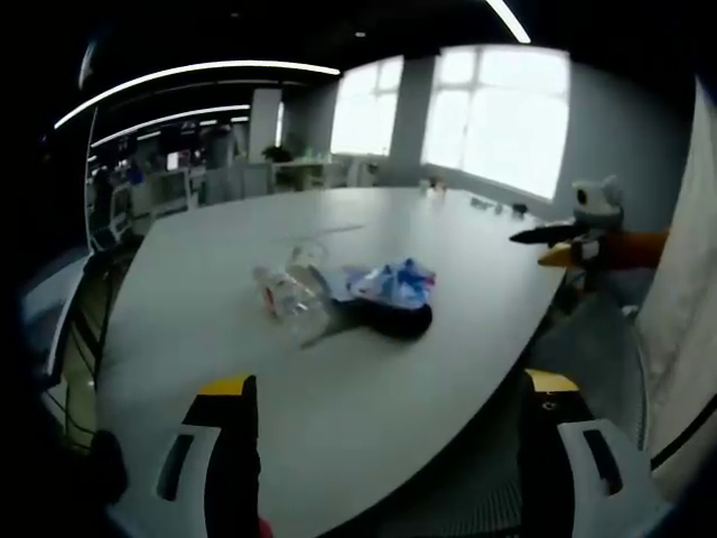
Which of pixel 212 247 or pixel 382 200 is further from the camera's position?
pixel 382 200

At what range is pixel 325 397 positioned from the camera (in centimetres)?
23.9

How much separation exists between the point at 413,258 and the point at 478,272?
16.8cm

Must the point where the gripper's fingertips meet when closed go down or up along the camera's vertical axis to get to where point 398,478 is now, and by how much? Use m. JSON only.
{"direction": "down", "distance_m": 0.140}

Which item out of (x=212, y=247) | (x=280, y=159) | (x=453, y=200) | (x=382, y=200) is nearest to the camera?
(x=212, y=247)

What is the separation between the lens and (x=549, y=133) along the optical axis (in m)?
1.58

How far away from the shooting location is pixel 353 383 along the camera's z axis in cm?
26.1

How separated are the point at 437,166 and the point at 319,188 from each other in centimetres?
150.9

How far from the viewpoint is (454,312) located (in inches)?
16.09

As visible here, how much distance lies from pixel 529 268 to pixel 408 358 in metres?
0.56

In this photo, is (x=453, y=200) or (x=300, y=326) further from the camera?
(x=453, y=200)

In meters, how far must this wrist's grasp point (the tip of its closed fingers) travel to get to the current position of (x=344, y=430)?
0.14

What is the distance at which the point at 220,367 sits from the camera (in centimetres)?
23.8

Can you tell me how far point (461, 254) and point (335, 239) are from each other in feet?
1.15

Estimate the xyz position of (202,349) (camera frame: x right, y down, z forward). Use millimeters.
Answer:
(-251, 101, 252)

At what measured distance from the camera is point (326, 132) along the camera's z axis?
416.9 cm

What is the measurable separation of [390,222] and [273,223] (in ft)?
1.30

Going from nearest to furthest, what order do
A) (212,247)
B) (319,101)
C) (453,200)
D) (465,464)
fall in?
(465,464) → (212,247) → (453,200) → (319,101)

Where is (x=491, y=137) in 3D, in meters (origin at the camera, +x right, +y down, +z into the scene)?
(1.195, -1.516, 2.076)

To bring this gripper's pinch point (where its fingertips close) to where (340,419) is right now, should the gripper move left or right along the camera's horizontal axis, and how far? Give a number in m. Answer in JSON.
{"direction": "left", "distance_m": 0.041}

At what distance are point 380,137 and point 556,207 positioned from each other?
2.70 meters

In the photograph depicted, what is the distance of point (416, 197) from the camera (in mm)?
1310

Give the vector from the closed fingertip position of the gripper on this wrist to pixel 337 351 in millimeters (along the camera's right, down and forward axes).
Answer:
(-55, 49, 177)

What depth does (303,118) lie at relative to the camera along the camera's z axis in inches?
182.50

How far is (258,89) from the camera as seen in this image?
3.57 meters

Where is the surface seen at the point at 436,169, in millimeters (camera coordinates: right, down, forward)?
(685, -1333, 2718)

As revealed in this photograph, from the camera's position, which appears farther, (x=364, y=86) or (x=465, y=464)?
(x=364, y=86)
